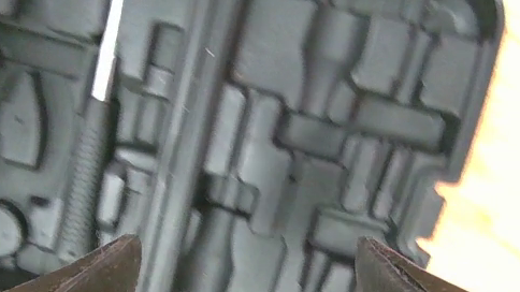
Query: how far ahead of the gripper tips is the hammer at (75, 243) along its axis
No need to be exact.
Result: 0.06 metres
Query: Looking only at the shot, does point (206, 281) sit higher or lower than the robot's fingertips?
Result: Lower
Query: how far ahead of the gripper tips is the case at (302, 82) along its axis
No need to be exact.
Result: 0.12 metres
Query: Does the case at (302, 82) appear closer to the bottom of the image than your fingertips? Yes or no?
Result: No
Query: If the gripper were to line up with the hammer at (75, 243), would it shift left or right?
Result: Left
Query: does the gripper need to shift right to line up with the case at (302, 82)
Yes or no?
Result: Yes
